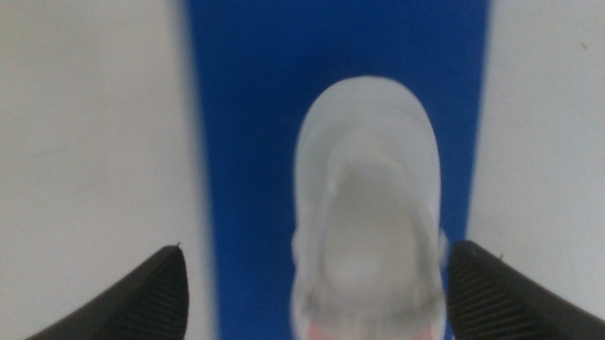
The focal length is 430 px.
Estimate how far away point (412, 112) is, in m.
0.165
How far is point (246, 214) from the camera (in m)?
0.182
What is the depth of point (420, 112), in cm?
16.4
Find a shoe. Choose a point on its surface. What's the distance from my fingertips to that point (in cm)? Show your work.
Where the fingertips would meet: pixel (320, 274), depth ~ 11.9 cm
Shoe: pixel (369, 288), depth ~ 17.4 cm
Ahead = object depth - fingertip depth = 17.4 - 11.9 = 5.5 cm
Right of the fingertips ~ 2.1 cm
Down from the fingertips ~ 1.9 cm
Straight-line distance = sqrt(ahead**2 + right**2 + down**2) = sqrt(5.5**2 + 2.1**2 + 1.9**2) = 6.2 cm
